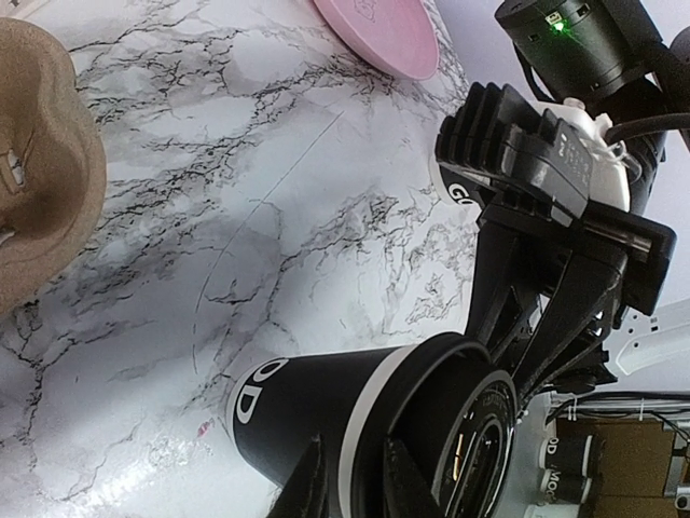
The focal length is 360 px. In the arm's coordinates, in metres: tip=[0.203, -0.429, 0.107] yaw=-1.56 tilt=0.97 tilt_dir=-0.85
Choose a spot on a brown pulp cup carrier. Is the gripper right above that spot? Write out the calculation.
Brown pulp cup carrier: at (51, 200)
Spot straight below the gripper: (355, 455)
Offset right in the picture ≈ -0.078 m
Offset up in the picture ≈ 0.083 m
Picture right, in the arm's axes = (cos(yaw), sin(yaw)) = (cos(-1.56), sin(-1.56)) = (0.011, -1.000)
Picture up, in the arm's axes = (-sin(yaw), cos(yaw)) = (1.000, 0.011)
Move = offset right × picture right + offset up × picture up = -0.078 × (0.011, -1.000) + 0.083 × (1.000, 0.011) = (0.082, 0.079) m
Target = tip + move = (0.203, -0.429) + (0.082, 0.079) = (0.285, -0.350) m
Length of the move = √(0.082² + 0.079²) = 0.114 m
Lined up (within 0.02 m)? 0.114 ≥ 0.02, so no
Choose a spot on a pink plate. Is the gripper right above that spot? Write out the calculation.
Pink plate: at (391, 32)
Spot straight below the gripper: (355, 455)
Offset right in the picture ≈ 0.174 m
Offset up in the picture ≈ 0.330 m
Picture right, in the arm's axes = (cos(yaw), sin(yaw)) = (cos(-1.56), sin(-1.56)) = (0.011, -1.000)
Picture up, in the arm's axes = (-sin(yaw), cos(yaw)) = (1.000, 0.011)
Move = offset right × picture right + offset up × picture up = 0.174 × (0.011, -1.000) + 0.330 × (1.000, 0.011) = (0.332, -0.170) m
Target = tip + move = (0.203, -0.429) + (0.332, -0.170) = (0.535, -0.599) m
Length of the move = √(0.332² + (-0.170)²) = 0.373 m
Lined up (within 0.02 m)? 0.373 ≥ 0.02, so no
